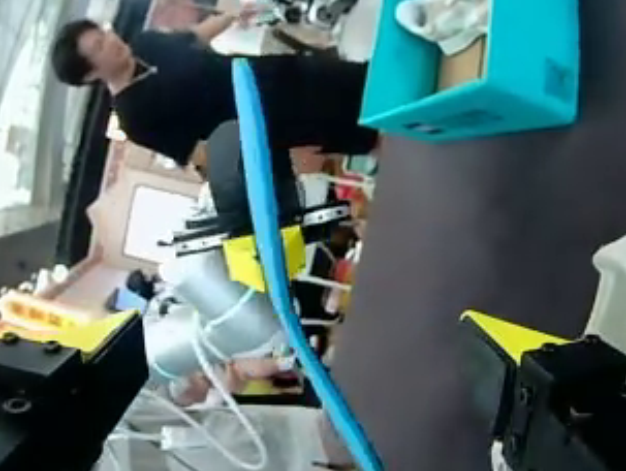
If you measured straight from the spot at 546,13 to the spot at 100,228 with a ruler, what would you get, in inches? 292.6 in
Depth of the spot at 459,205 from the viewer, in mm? 645 mm
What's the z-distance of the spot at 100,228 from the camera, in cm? 674.7 cm
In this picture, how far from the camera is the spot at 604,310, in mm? 281 mm
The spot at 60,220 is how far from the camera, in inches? 260.2 in
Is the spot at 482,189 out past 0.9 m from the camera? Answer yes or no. No
